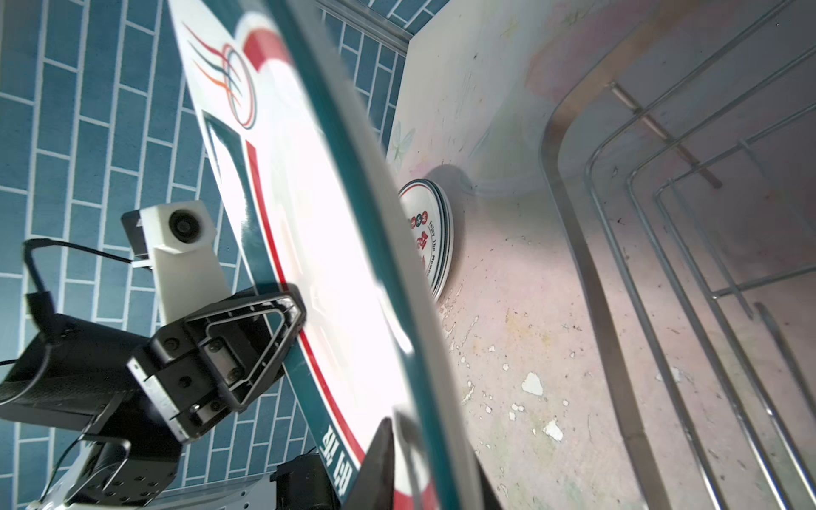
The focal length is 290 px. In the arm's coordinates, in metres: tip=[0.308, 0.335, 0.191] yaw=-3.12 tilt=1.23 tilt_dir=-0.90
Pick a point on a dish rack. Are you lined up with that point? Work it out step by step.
Dish rack: pixel (678, 225)
Spot straight below the gripper: (658, 410)
Offset right in the image ≈ 0.039 m
Offset up in the image ≈ 0.100 m
Image right, in the arm's axes = (cos(yaw), sin(yaw)) = (cos(-3.12), sin(-3.12)) = (-1.000, -0.022)
Image up, in the arm's axes = (-sin(yaw), cos(yaw)) = (0.022, -1.000)
Move = offset right * image right + offset up * image up = 0.039 * (-1.000, -0.022) + 0.100 * (0.022, -1.000) = (-0.037, -0.101) m
New position = tip + move = (0.308, 0.335) + (-0.037, -0.101) = (0.271, 0.234) m
Length of the move = sqrt((-0.037)^2 + (-0.101)^2) = 0.108 m
Lined up (within 0.02 m)? 0.108 >= 0.02, so no
